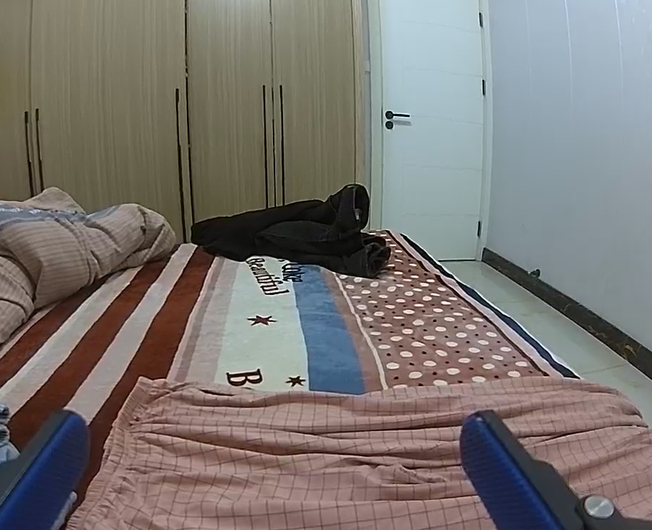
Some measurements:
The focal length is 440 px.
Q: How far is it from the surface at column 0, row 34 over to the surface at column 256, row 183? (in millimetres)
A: 1709 millimeters
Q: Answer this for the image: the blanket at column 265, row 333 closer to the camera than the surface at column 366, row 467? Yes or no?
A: No
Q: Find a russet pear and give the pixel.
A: I can't see the russet pear here.
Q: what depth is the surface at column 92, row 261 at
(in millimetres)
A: 976 millimeters
